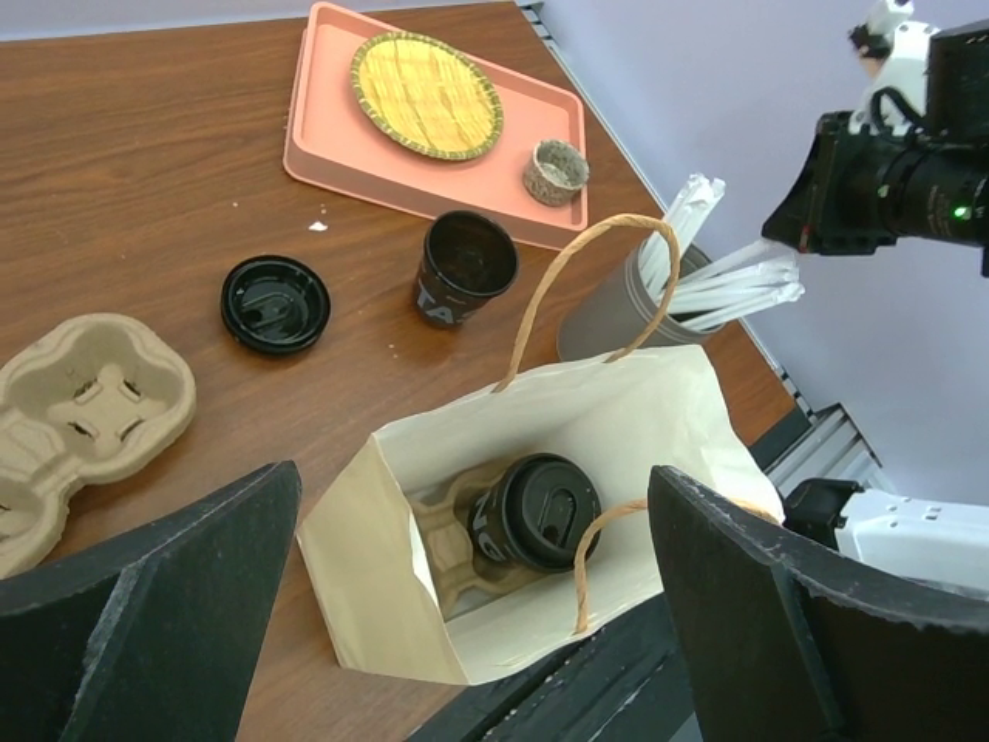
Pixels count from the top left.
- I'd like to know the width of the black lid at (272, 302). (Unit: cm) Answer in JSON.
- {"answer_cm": 8.8}
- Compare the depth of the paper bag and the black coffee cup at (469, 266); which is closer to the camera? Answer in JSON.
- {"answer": "paper bag"}
